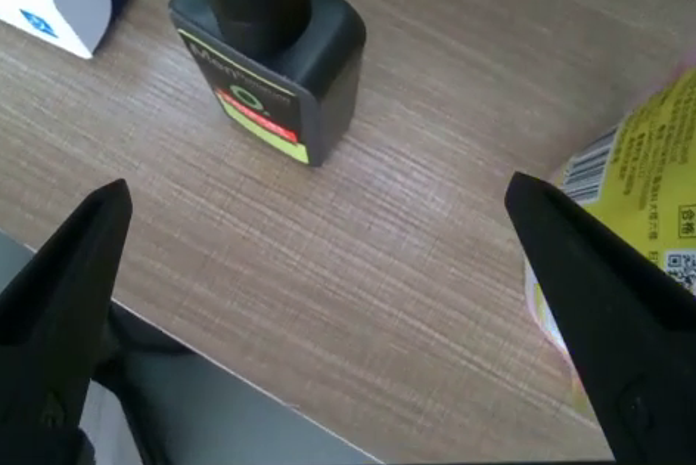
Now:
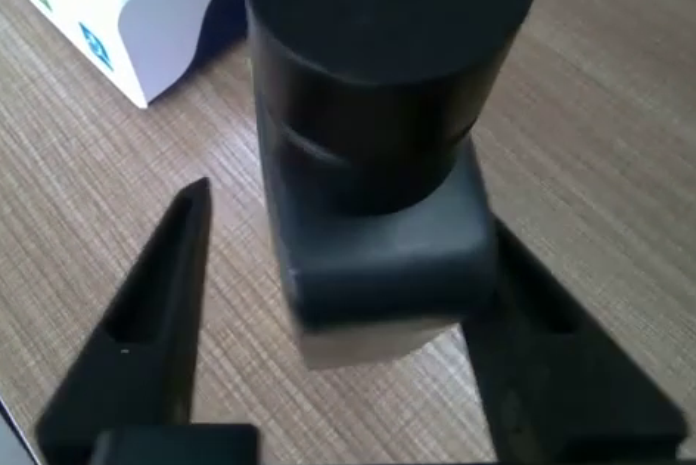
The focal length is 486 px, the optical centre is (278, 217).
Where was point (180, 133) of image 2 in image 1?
[123, 68]
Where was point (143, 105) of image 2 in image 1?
[89, 56]
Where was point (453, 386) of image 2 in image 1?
[355, 169]
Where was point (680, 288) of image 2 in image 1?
[481, 60]
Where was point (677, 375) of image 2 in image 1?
[487, 115]
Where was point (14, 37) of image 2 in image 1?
out of view
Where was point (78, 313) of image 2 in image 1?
hidden
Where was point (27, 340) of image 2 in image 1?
hidden
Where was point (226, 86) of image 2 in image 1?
[142, 23]
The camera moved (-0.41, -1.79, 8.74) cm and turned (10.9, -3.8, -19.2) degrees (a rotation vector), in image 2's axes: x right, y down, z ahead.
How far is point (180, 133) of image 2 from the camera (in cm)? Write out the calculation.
Same point in image 1: (123, 68)
Lens distortion: small
Corrected for the turn = (123, 68) rotated by (-10.9, 3.8, 19.2) degrees = (202, 130)
Shift in x = 202 - 180 = 22 px
Pixels from centre = 202 - 278 = -76 px
Depth = (focal length × move right - pixels from centre × move ahead) / shift = (486 × (-0.41) - (-76) × 8.74) / 22 = (-199.26 - (-664.24)) / 22 = 464.98 / 22 = 21.1 cm
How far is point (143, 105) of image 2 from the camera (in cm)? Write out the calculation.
Same point in image 1: (89, 56)
Lens distortion: small
Corrected for the turn = (89, 56) rotated by (-10.9, 3.8, 19.2) degrees = (177, 111)
Shift in x = 177 - 143 = 34 px
Pixels from centre = 177 - 278 = -101 px
Depth = (focal length × move right - pixels from centre × move ahead) / shift = (486 × (-0.41) - (-101) × 8.74) / 34 = (-199.26 - (-882.74)) / 34 = 683.48 / 34 = 20.1 cm
